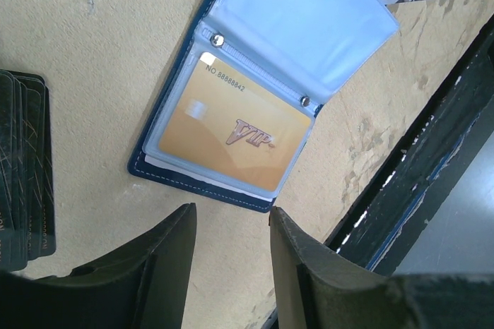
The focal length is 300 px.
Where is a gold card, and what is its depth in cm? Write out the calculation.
Pixel: (236, 130)
Edge pixels: (215, 171), (257, 85)
Span in pixels = √((257 − 215)² + (171 − 85)²) = 96 px
Actual span ≈ 5.4 cm
Distance from the camera = focal length × actual span ÷ span in pixels = 300 × 5.4 ÷ 96 = 16.9 cm
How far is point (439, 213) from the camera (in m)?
0.349
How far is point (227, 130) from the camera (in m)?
0.168
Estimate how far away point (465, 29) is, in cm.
26.5
